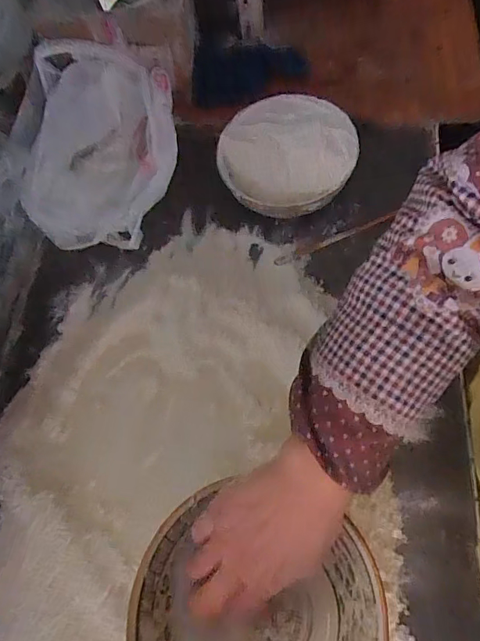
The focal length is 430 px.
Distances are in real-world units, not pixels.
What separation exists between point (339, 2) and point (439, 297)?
67.5 cm

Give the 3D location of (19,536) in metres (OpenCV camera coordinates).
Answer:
(-0.240, 0.235, 0.468)

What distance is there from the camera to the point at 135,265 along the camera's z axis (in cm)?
60.8

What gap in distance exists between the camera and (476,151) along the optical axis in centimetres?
27.0

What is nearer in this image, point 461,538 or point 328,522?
point 328,522

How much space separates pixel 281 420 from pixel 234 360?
91mm

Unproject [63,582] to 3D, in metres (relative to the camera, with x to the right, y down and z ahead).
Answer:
(-0.184, 0.273, 0.449)

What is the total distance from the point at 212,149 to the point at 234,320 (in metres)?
0.302

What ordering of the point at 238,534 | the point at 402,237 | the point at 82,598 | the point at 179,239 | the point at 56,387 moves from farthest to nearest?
the point at 179,239, the point at 56,387, the point at 82,598, the point at 238,534, the point at 402,237

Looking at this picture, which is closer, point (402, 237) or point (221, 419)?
point (402, 237)

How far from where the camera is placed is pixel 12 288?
586mm

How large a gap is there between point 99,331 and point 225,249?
20.3 centimetres

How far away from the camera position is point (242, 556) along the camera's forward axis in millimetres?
332

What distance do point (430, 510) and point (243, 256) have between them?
0.381 metres

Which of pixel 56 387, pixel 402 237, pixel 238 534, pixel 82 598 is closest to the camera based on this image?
pixel 402 237

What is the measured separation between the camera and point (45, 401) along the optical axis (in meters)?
0.531

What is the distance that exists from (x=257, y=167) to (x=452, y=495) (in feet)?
1.539

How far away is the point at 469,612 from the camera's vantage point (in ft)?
1.449

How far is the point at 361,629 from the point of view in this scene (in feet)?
1.059

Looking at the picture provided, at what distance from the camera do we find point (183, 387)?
521mm

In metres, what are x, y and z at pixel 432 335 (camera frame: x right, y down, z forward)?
(0.125, 0.010, 0.280)

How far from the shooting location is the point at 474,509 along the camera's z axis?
47.4 centimetres

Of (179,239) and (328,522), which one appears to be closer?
(328,522)
